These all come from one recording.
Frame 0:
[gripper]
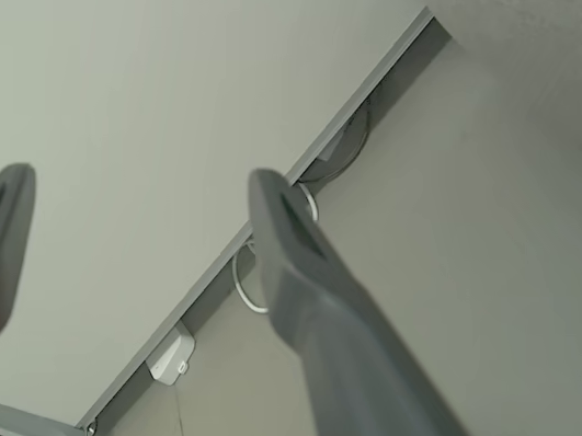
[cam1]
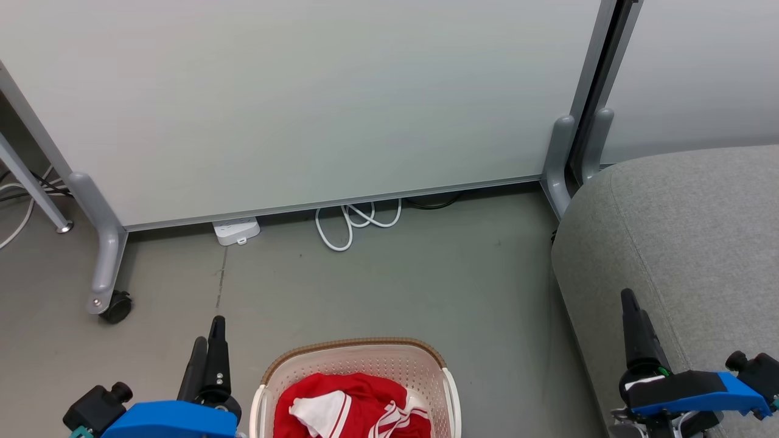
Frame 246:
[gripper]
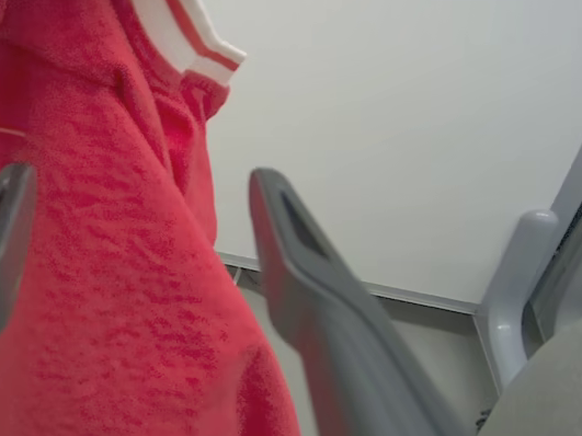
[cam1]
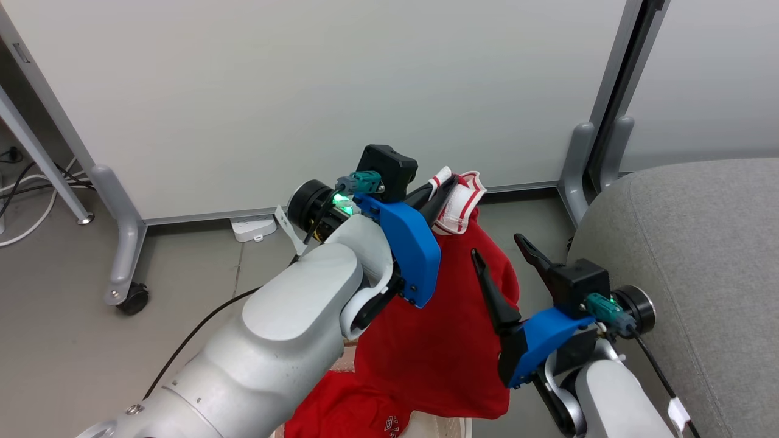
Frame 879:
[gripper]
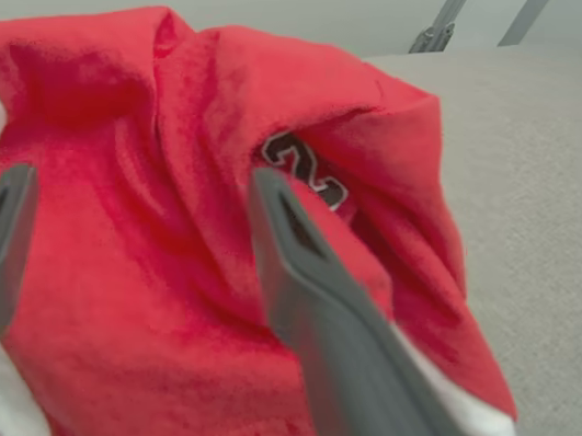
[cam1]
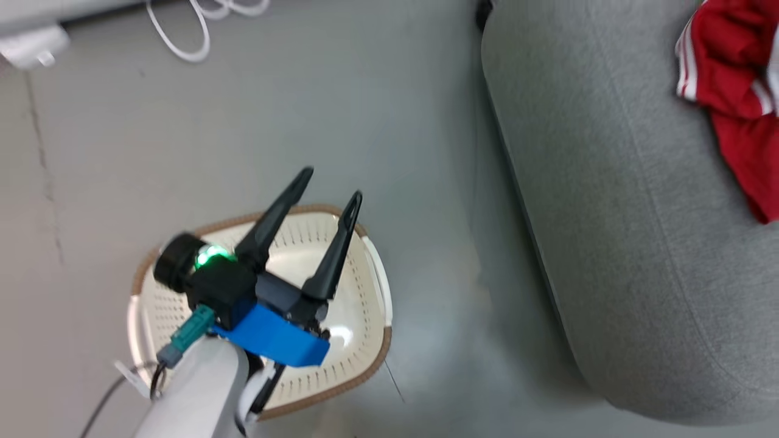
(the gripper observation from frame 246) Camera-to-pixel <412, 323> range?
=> 86.3 centimeters
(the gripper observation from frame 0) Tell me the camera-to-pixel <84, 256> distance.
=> 75.7 centimeters
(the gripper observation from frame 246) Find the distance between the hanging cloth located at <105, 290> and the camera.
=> 12.2 centimeters
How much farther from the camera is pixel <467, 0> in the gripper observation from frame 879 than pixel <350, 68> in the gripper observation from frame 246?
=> 56.8 centimeters
